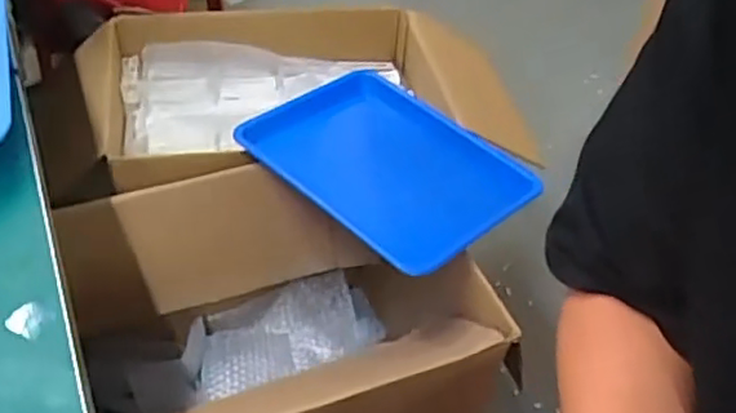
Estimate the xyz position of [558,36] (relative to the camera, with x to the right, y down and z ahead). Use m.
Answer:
(0.518, -0.462, 1.955)

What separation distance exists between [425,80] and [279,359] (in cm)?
101.3

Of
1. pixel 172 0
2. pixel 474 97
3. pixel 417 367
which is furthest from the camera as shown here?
pixel 474 97

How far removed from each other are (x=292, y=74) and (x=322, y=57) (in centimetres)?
7.7

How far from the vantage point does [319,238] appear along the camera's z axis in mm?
973

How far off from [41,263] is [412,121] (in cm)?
66.0

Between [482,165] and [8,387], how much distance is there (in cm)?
69.3

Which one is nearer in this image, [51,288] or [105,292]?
[51,288]

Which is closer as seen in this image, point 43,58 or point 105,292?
point 105,292

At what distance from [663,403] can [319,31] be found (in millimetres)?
1017

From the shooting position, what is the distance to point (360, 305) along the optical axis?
1100 millimetres

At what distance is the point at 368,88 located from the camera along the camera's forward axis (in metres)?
1.019

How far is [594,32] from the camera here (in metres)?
1.972

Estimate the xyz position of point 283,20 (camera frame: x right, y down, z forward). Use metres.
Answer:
(-0.142, -0.314, 1.209)

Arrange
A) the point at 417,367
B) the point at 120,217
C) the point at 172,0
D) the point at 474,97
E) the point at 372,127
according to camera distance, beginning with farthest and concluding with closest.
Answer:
the point at 474,97 > the point at 172,0 > the point at 372,127 > the point at 120,217 > the point at 417,367

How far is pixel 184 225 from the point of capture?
35.52 inches

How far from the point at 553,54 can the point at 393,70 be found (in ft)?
2.636

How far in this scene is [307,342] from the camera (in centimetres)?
107.3

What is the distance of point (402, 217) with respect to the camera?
0.846m

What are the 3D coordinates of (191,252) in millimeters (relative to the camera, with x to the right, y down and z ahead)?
(-226, 59, 921)

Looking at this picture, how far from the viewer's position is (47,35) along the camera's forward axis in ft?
4.778

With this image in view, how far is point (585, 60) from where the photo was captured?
190.5 cm

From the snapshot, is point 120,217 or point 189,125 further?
point 189,125
